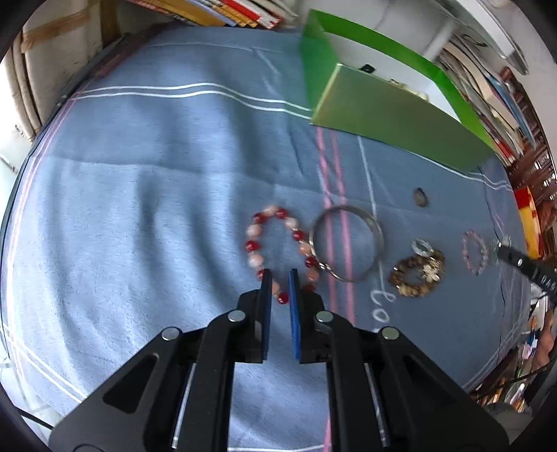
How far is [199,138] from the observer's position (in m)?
0.16

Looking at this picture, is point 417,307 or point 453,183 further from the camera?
point 453,183

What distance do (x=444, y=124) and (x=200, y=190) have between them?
245mm

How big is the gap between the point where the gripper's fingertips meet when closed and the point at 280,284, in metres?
0.009

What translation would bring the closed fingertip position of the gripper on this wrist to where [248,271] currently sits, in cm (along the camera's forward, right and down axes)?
(0.5, -1.9, -0.3)

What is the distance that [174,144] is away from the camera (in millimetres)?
155

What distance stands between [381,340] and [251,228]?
0.11 meters

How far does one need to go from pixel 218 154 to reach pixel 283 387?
17.6cm

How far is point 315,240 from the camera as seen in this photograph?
0.15 meters

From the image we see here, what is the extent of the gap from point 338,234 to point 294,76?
197mm

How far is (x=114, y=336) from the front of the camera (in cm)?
9.8

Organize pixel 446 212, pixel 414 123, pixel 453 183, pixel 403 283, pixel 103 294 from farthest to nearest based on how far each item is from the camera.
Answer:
pixel 453 183
pixel 446 212
pixel 414 123
pixel 403 283
pixel 103 294

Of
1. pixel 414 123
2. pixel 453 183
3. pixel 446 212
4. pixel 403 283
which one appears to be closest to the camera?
pixel 403 283

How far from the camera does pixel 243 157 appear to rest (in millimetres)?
161

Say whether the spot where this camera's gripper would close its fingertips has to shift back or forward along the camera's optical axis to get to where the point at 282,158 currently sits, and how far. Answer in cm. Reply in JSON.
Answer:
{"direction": "forward", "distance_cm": 3.9}

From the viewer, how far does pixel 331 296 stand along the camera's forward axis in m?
0.14

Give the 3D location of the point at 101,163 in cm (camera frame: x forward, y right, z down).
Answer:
(13.7, -15.6, -5.1)

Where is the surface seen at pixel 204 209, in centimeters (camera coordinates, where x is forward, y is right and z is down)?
(14.3, -5.1, -0.8)

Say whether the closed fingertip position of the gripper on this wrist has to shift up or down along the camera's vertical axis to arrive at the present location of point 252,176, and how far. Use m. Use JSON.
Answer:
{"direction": "up", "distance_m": 0.068}

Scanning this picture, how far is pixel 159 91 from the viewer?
173 millimetres

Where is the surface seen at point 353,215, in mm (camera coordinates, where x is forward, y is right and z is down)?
(166, 61, -5)

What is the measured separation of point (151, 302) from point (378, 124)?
0.24 meters

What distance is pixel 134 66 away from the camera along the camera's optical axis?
0.601 ft

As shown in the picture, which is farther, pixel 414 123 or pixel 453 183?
pixel 453 183

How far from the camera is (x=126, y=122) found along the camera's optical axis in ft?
0.51

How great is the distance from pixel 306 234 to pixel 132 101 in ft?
0.74

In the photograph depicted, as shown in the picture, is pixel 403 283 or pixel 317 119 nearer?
pixel 403 283
